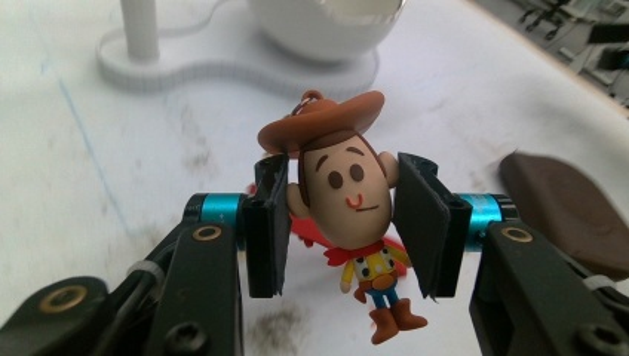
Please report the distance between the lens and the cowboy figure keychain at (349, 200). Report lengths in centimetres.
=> about 9.8 centimetres
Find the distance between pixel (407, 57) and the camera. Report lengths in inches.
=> about 15.4 inches
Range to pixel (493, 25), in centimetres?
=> about 57.7 centimetres
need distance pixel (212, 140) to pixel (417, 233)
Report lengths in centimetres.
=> about 16.5 centimetres
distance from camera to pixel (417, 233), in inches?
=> about 3.7 inches
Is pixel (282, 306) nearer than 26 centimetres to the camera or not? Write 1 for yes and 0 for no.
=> 1
